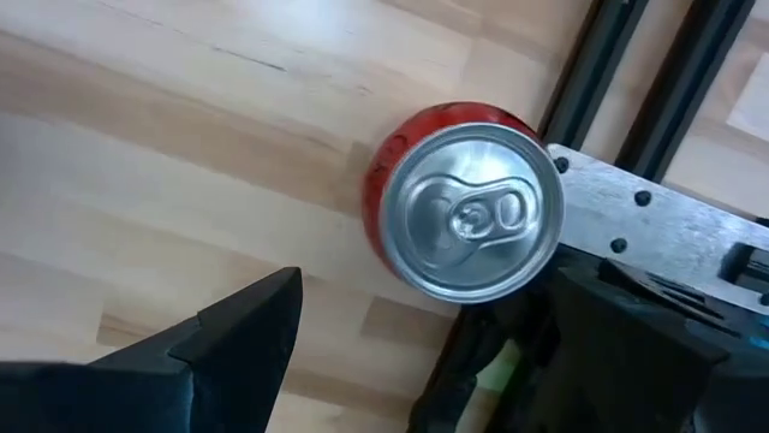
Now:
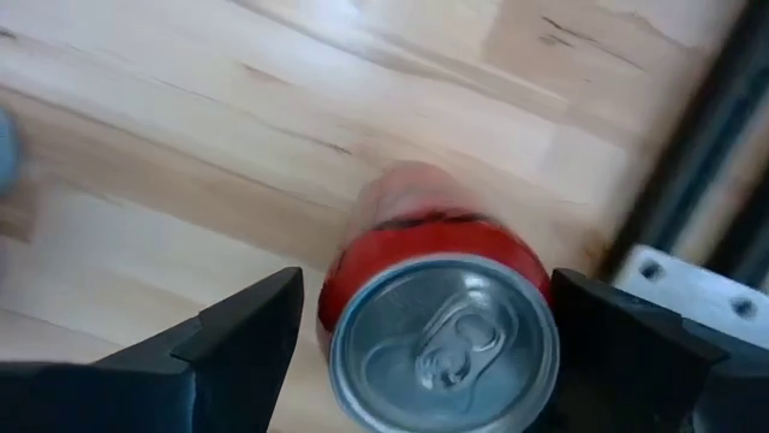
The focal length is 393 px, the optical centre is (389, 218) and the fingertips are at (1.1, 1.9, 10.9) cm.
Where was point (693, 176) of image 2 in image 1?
[589, 78]
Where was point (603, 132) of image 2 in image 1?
[516, 44]
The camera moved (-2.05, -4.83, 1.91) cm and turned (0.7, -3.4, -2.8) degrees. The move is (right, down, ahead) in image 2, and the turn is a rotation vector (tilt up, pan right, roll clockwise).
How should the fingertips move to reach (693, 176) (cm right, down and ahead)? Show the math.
Match in image 1: (589, 78)
Lens distortion: small
Corrected for the turn = (589, 78) rotated by (-0.7, 3.4, 2.8) degrees = (625, 90)
Parallax in y = 90 - 176 = -86 px
Pixels from centre = 90 - 218 = -128 px
Depth = (focal length · move down - pixels from centre · move ahead) / parallax = (393 · (-4.83) - (-128) · 1.91) / (-86) = (-1898.19 - (-244.48)) / (-86) = -1653.71 / (-86) = 19.2 cm
Right of the camera ≈ 15.0 cm
Down from the camera ≈ -2.1 cm
Offset = (right, down, depth) - fingertips = (15.0, -2.1, 19.2) - (1.1, 1.9, 10.9) = (13.9, -4.0, 8.3) cm
Would closing now pinch that exact spot? no
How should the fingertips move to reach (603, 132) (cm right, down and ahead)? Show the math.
Match in image 1: (516, 44)
Lens distortion: small
Corrected for the turn = (516, 44) rotated by (-0.7, 3.4, 2.8) degrees = (550, 53)
Parallax in y = 53 - 132 = -79 px
Pixels from centre = 53 - 218 = -165 px
Depth = (focal length · move down - pixels from centre · move ahead) / parallax = (393 · (-4.83) - (-165) · 1.91) / (-79) = (-1898.19 - (-315.15)) / (-79) = -1583.04 / (-79) = 20.0 cm
Right of the camera = (x - centre x) · depth / focal length = (603 - 389) · 20.0 / 393 = 10.9 cm
Down from the camera = (y - centre y) · depth / focal length = (132 - 218) · 20.0 / 393 = -4.4 cm
Offset = (right, down, depth) - fingertips = (10.9, -4.4, 20.0) - (1.1, 1.9, 10.9) = (9.8, -6.3, 9.1) cm
Would closing now pinch that exact spot? no
